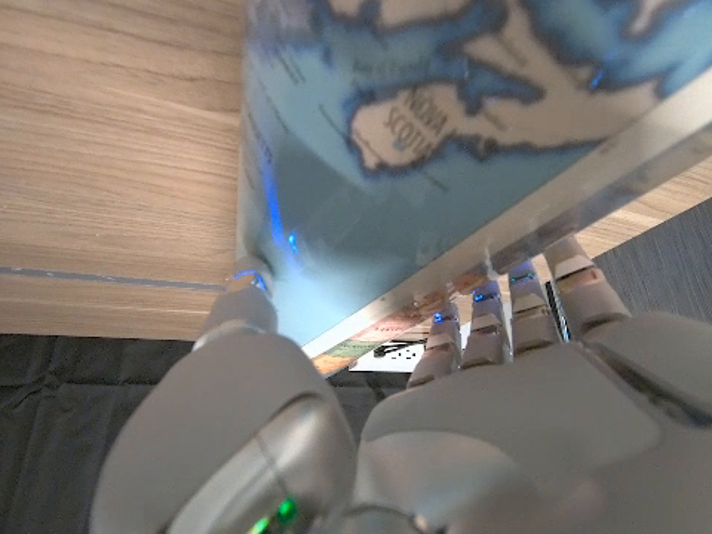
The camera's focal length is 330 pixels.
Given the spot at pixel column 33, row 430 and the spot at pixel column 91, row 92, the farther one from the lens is the spot at pixel column 33, row 430.
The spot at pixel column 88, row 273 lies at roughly 358 millimetres from the camera.
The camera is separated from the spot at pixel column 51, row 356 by 625 millimetres.
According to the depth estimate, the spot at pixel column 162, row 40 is 151 millimetres from the camera.
